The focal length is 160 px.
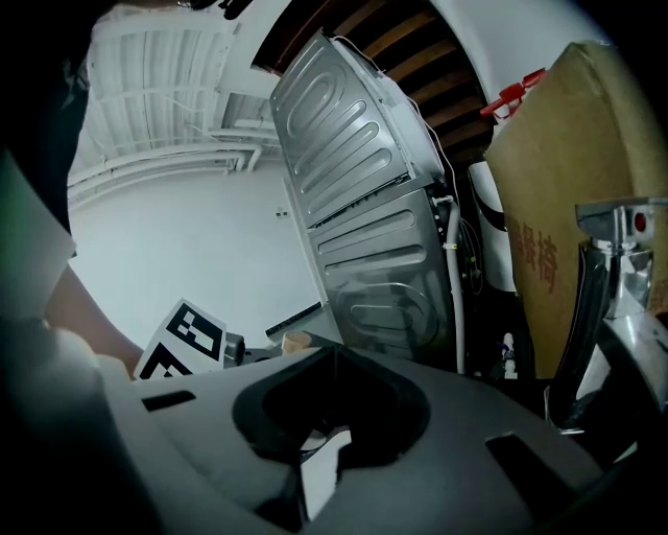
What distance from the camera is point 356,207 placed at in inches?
18.31

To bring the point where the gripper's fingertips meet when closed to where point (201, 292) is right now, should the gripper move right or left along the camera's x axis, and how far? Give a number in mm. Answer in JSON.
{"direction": "left", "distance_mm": 1429}

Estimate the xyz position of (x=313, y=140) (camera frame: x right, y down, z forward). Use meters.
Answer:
(-0.081, -0.473, 0.484)

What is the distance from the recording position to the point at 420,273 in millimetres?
392

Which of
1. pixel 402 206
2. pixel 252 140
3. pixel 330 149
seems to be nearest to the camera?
pixel 402 206

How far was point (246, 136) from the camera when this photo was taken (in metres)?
1.355

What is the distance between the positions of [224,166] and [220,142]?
1.262ft

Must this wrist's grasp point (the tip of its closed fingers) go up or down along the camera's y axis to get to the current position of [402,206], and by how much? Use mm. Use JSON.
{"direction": "up", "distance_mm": 214}

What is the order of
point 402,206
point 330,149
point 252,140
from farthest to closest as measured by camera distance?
point 252,140
point 330,149
point 402,206

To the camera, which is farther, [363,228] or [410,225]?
[363,228]

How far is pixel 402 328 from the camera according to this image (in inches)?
18.77

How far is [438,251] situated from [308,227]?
500 millimetres

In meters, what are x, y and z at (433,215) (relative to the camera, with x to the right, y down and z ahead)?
(0.233, -0.128, 0.332)

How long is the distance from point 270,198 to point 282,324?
1724 millimetres

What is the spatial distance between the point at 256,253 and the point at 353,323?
1.639m

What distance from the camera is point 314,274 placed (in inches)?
91.70

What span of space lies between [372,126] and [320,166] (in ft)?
0.738

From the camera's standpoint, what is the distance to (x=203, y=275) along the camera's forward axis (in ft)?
4.653

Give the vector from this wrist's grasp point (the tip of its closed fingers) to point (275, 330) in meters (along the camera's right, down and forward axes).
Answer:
(-0.758, 0.721, 1.742)

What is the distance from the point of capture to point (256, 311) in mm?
1741

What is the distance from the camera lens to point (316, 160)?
0.508m

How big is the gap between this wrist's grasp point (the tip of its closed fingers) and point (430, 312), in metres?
0.406

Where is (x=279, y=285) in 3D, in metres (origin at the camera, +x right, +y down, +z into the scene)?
(-0.728, 0.212, 1.963)

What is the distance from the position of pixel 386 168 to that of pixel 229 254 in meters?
1.857

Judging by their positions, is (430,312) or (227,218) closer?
(430,312)

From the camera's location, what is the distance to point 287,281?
204.6 cm

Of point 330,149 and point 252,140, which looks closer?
point 330,149
